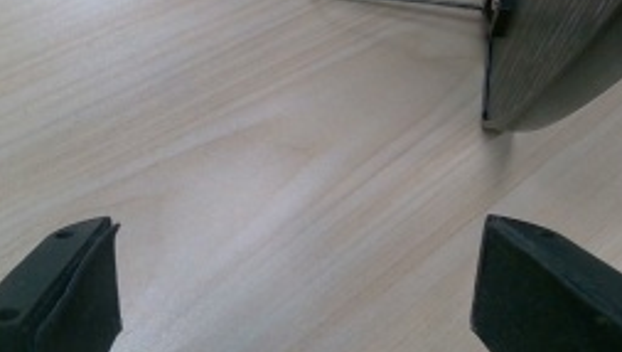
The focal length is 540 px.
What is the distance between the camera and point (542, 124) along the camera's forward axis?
15.6 cm

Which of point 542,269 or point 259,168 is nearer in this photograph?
point 542,269

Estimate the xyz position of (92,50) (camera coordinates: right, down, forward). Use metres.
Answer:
(-0.078, -0.045, 0.185)

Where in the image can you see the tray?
(571,6)

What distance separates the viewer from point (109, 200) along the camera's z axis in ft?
0.515

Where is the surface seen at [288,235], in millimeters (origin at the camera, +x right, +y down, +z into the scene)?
(-7, 18, 163)

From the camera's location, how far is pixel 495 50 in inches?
8.26

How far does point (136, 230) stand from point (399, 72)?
0.370 feet

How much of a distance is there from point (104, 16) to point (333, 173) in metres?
0.103

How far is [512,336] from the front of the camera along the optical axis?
0.090 m

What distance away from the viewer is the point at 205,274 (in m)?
0.151

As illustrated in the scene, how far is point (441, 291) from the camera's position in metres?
0.164

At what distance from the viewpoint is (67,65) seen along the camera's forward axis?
0.180 meters

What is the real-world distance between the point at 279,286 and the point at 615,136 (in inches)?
5.49

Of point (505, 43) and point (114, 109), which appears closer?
point (114, 109)

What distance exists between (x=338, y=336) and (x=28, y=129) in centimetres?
11.7

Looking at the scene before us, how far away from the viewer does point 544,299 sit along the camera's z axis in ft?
0.272
